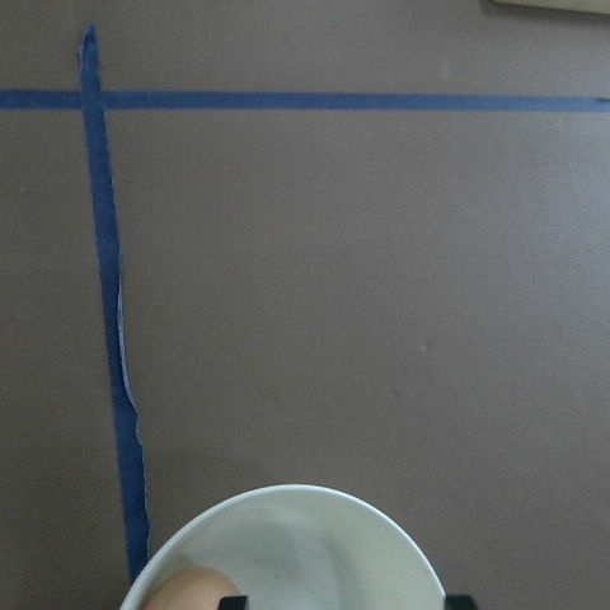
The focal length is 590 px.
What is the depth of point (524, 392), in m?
0.30
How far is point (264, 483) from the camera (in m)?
0.26
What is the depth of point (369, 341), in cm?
28.4
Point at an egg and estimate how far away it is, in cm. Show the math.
Position in the image: (196, 587)
Endpoints: (159, 588), (235, 588)
Span in pixels = 235 - 159 = 76 px
True span: about 2.8 cm
Depth = focal length * true span / span in pixels = 590 * 2.8 / 76 = 21.7 cm
